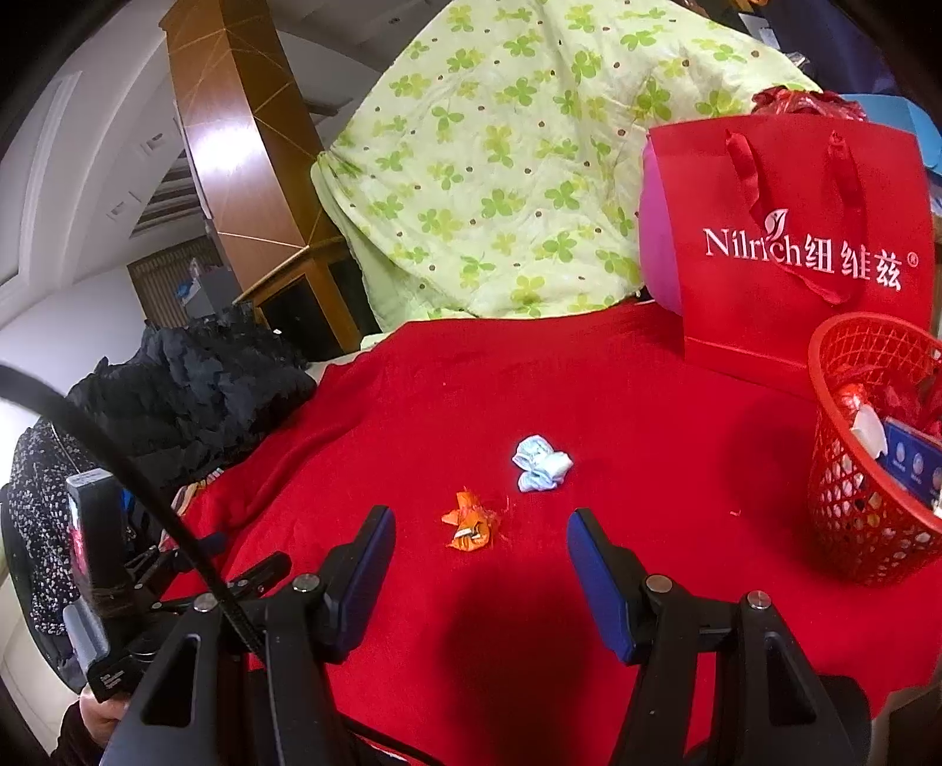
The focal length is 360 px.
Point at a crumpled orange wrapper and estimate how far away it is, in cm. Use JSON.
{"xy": [470, 523], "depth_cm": 35.2}
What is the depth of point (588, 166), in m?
0.808
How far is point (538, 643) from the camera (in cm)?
23.7
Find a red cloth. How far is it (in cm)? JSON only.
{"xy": [619, 413], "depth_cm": 43.4}
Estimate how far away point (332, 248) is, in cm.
106.7
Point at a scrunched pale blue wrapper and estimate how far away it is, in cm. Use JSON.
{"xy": [540, 463], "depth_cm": 36.8}
